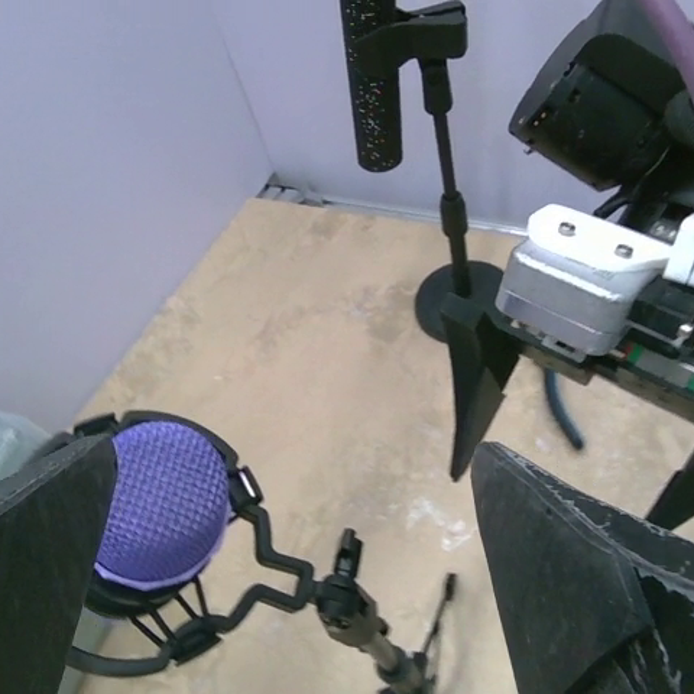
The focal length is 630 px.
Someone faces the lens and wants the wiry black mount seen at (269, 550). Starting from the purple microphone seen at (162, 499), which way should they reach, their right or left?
Left
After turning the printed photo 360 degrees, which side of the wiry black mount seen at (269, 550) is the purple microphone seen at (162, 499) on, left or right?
Left
